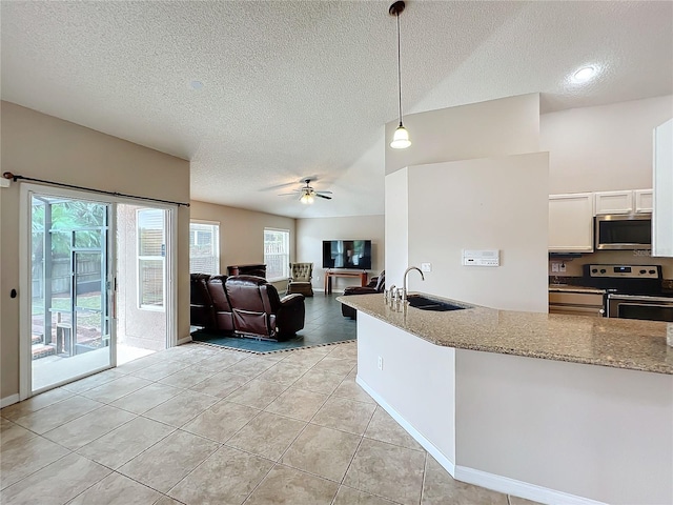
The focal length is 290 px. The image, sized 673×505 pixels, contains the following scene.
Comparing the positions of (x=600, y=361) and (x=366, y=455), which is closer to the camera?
(x=600, y=361)

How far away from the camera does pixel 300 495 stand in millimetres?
1671

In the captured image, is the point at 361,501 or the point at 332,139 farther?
the point at 332,139

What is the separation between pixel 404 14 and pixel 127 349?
516 cm

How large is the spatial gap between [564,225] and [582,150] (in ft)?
3.02

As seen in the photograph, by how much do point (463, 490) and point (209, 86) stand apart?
3670 millimetres

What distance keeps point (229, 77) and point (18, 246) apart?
2.49 meters

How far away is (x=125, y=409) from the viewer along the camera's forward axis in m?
2.56

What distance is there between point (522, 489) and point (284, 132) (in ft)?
13.2

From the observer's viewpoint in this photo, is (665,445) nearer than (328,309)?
Yes

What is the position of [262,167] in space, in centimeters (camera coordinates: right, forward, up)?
(-129, 508, 148)

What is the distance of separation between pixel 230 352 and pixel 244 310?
0.70 metres

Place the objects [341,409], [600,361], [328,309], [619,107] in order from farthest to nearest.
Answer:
[328,309] > [619,107] > [341,409] > [600,361]

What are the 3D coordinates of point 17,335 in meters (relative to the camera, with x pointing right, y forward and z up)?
(-2.95, 2.68, -0.76)

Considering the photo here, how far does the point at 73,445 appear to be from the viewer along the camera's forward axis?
2.10 m

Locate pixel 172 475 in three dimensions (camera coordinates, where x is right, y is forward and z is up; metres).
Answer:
(-1.02, 1.82, -1.39)

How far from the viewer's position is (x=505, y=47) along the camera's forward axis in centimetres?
255

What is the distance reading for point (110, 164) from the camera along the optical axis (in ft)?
11.0

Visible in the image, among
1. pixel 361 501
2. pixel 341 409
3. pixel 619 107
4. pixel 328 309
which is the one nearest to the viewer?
pixel 361 501

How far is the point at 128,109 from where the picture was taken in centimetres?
291

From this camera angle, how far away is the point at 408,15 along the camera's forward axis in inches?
85.9

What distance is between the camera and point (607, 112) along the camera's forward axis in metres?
3.31

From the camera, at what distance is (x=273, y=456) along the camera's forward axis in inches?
78.4
